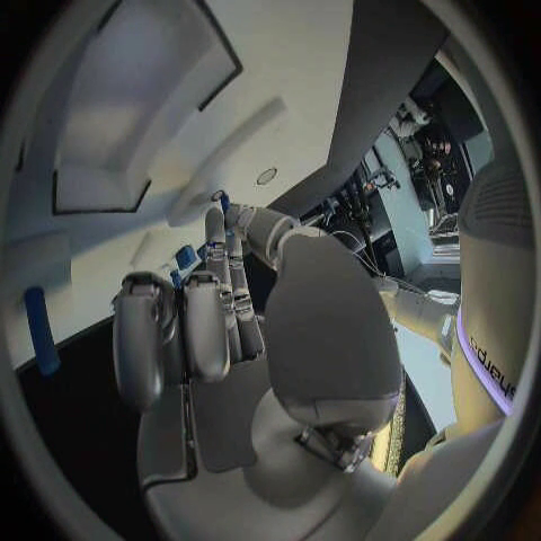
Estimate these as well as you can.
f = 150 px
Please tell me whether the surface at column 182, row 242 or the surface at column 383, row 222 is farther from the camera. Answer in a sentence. In terms of distance to the camera, between the surface at column 182, row 242 and the surface at column 383, row 222 the larger belongs to the surface at column 383, row 222.
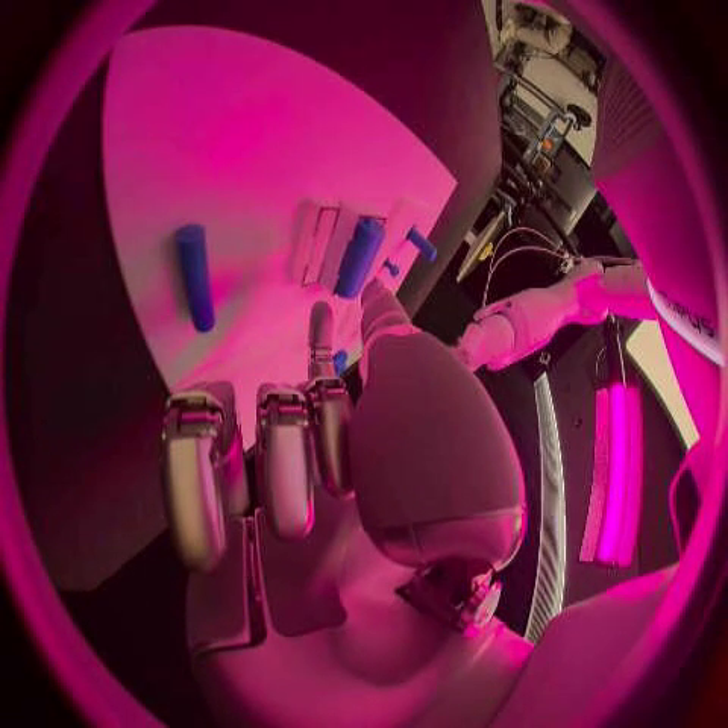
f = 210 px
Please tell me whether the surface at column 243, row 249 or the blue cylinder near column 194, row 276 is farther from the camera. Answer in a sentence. In terms of distance to the camera, between the surface at column 243, row 249 and the blue cylinder near column 194, row 276 the larger belongs to the surface at column 243, row 249.
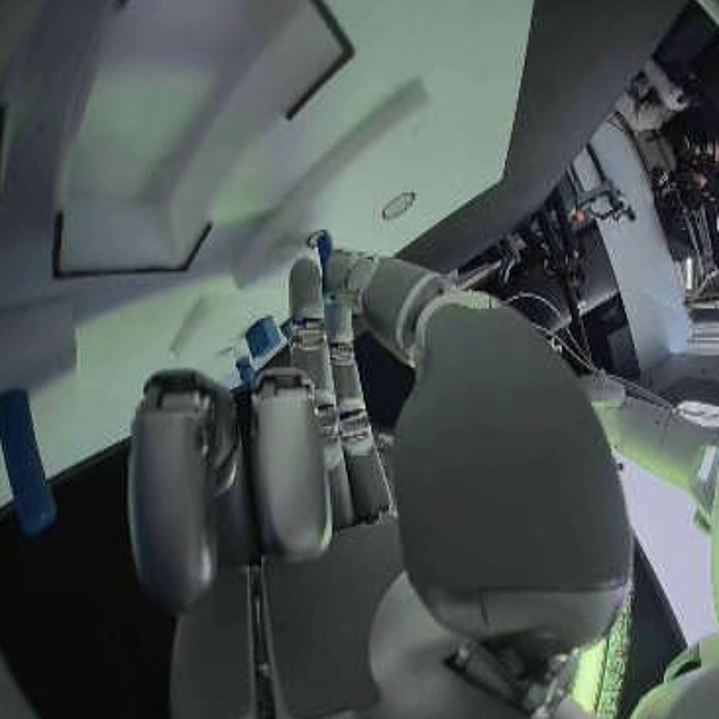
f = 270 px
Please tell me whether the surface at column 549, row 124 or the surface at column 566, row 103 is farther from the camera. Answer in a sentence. In terms of distance to the camera, between the surface at column 549, row 124 and the surface at column 566, row 103 the larger belongs to the surface at column 549, row 124.
